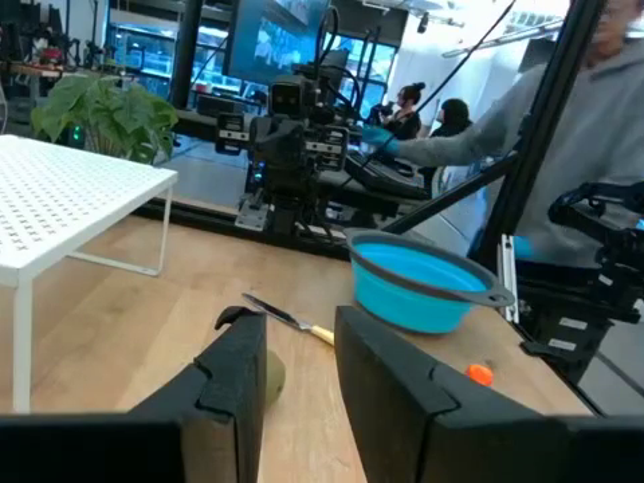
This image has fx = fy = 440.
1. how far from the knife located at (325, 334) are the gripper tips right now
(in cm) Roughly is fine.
Approximately 39 cm.
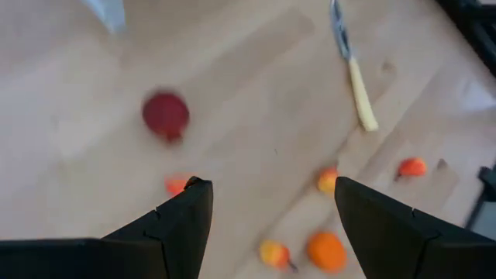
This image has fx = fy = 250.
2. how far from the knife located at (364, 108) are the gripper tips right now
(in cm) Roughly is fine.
Approximately 29 cm.
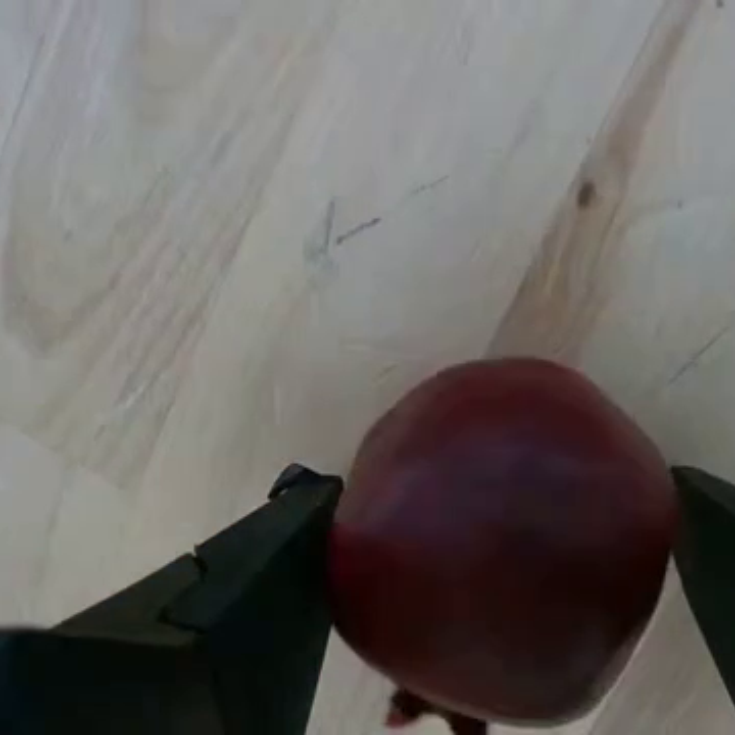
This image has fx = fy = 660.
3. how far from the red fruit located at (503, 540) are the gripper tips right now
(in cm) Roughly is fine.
Approximately 3 cm.
